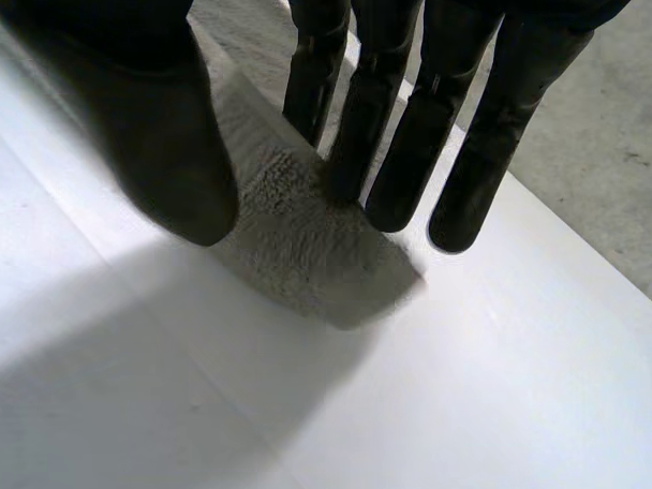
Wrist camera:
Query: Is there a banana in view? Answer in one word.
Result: No
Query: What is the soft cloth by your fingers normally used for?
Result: Wiping or drying things
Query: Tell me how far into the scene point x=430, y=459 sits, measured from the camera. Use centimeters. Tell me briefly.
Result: Depth: 16.6 cm.
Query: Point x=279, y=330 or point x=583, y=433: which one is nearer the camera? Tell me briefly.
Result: It's point x=279, y=330.
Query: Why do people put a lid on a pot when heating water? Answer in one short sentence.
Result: A lid keeps the heat in so the water boils faster.
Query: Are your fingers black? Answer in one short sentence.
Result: Yes, my fingers are black.
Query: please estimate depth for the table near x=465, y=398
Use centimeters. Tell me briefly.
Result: Around 19.9 cm.
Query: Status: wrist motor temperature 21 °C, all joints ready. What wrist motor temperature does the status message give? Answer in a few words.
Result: 21 °C
